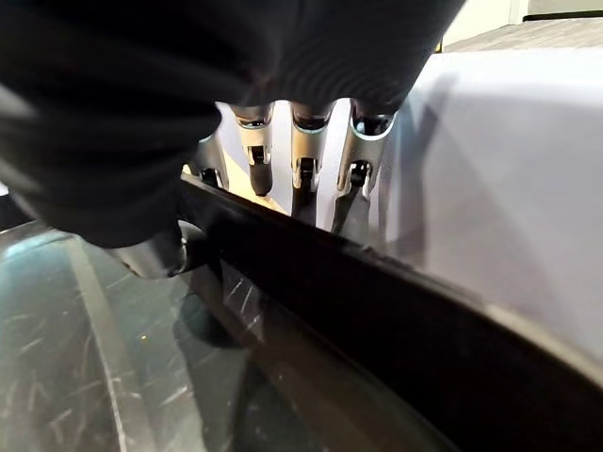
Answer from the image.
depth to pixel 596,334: 0.09 m
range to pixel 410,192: 0.12 m
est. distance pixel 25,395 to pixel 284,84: 0.14 m
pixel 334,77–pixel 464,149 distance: 0.06 m
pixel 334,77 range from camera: 0.07 m
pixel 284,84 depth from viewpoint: 0.07 m
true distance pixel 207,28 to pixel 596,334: 0.13 m
